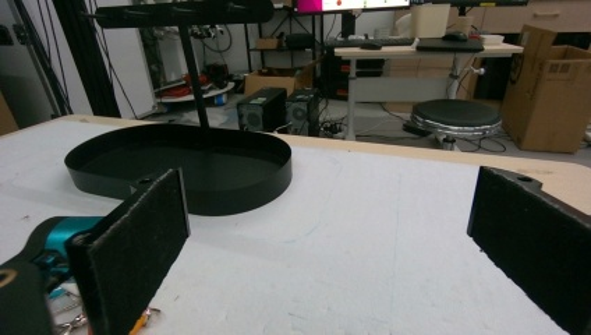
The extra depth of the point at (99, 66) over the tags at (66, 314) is 1.09 meters.
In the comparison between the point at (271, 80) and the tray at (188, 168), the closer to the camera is the tray at (188, 168).
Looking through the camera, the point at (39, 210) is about 0.33 meters away.
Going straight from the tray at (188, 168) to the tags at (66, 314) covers 0.21 meters.
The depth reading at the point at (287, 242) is 0.27 meters.
